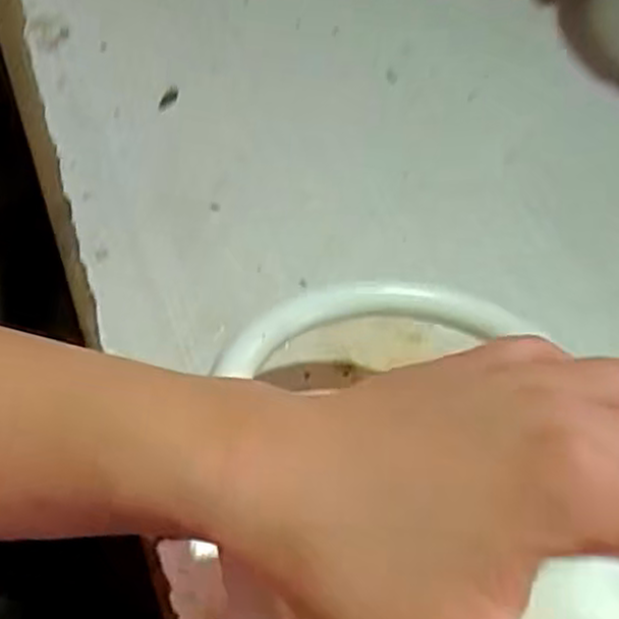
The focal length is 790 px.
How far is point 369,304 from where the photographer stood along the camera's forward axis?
0.406m

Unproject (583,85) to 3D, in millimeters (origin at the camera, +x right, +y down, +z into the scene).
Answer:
(207, -172, 612)

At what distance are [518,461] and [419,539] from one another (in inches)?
1.27

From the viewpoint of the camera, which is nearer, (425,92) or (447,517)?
(447,517)

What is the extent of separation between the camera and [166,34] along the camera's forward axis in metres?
0.636

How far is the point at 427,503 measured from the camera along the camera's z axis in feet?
0.700

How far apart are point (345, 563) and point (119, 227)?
341mm

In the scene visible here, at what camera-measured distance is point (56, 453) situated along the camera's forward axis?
25.1cm

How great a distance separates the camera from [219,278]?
1.677 ft

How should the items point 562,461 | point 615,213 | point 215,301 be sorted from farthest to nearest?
1. point 615,213
2. point 215,301
3. point 562,461

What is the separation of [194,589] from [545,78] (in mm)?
437

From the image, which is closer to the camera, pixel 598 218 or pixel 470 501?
pixel 470 501

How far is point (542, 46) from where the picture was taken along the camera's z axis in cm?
60.9

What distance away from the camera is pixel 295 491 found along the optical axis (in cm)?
22.1

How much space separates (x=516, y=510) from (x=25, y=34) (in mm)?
529

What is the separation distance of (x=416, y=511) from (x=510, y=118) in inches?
17.88

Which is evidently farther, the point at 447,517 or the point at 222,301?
the point at 222,301

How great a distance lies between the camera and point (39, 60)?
580 millimetres

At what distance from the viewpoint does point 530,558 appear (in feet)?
0.693

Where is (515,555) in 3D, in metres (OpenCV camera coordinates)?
(0.051, 0.061, 0.211)

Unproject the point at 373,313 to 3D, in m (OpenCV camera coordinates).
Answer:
(0.031, 0.001, 0.408)

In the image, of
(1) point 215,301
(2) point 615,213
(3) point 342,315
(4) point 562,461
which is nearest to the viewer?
(4) point 562,461

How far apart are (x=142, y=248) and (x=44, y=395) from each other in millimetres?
254
